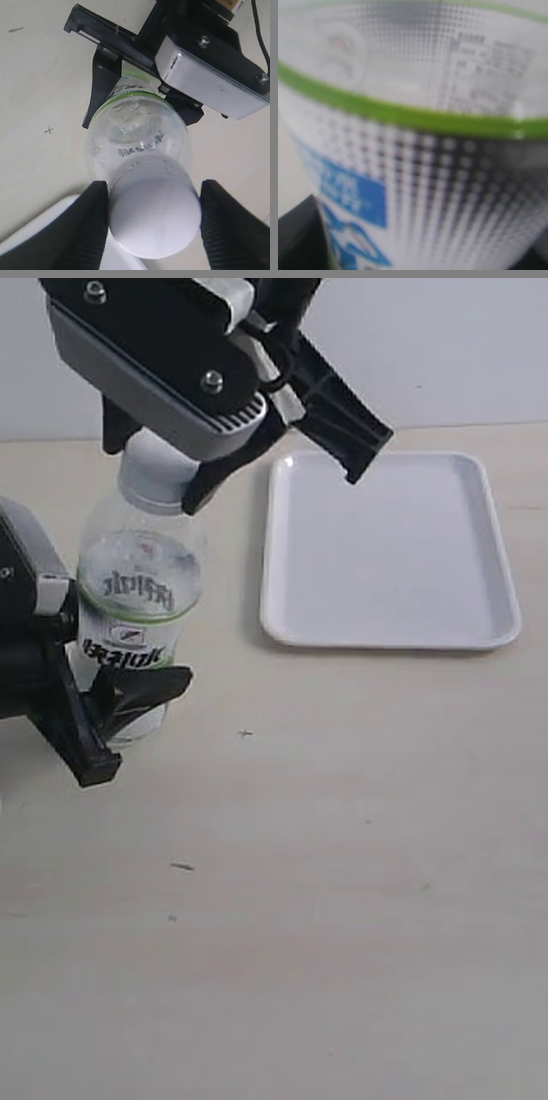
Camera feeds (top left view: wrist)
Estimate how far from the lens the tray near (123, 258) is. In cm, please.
40.4 centimetres
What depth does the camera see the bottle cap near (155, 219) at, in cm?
10.5 centimetres
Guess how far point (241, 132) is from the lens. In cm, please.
42.8 centimetres
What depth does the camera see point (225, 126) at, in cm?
41.2 centimetres
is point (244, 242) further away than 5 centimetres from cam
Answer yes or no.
Yes
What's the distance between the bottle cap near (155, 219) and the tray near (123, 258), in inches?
13.1 inches
